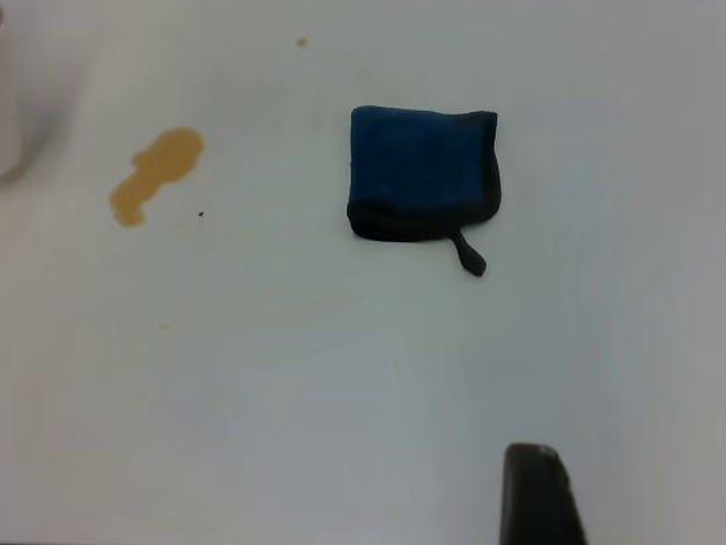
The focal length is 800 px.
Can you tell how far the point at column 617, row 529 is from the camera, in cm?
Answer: 45.5
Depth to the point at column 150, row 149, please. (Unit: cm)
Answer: 63.6
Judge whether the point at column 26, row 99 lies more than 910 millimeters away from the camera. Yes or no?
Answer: no
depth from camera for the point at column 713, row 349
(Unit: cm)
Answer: 51.2
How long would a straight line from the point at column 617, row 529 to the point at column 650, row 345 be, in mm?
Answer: 124
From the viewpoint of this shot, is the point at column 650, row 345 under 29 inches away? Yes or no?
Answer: yes
